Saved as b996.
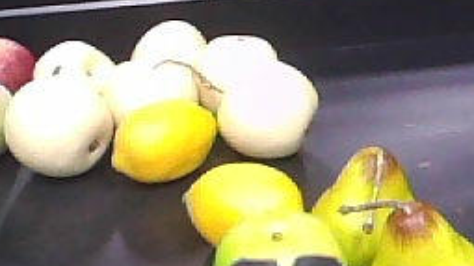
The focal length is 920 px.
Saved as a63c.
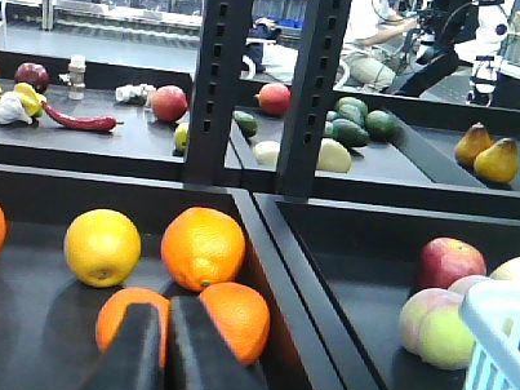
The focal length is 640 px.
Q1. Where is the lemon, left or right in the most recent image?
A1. left

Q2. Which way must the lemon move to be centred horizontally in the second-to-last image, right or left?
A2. right

